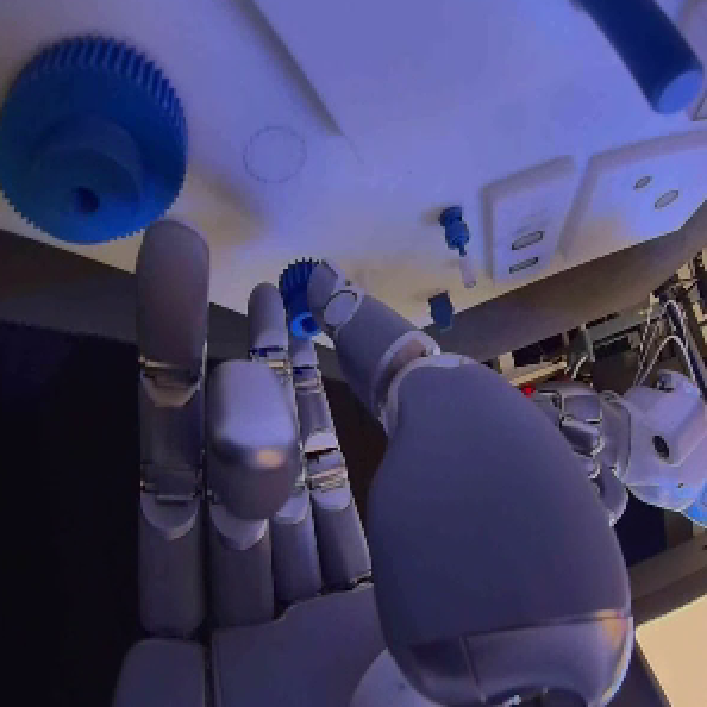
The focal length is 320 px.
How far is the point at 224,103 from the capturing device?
8.5 centimetres

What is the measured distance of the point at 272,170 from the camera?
11.5 cm

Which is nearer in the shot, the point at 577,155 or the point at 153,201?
the point at 153,201

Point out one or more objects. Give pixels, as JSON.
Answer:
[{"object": "small blue gear", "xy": [298, 284]}, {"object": "large blue gear", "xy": [89, 136]}]

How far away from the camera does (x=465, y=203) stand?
0.16m

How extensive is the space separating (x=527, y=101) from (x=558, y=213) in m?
0.09

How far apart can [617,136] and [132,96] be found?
20.1 centimetres

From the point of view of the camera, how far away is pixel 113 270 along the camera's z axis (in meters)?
0.14

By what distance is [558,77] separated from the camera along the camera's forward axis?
0.272 feet

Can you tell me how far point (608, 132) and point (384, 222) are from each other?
4.89 inches

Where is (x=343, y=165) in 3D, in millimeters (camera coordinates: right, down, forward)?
(-4, -60, 122)

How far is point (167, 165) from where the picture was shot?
0.263ft

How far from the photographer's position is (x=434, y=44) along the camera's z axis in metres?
0.07

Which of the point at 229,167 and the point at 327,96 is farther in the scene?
the point at 229,167

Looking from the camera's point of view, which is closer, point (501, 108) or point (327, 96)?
point (327, 96)

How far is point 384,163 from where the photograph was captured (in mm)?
123

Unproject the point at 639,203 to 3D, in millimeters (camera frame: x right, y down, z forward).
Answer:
(196, -92, 163)

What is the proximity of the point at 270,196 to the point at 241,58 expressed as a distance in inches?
2.14
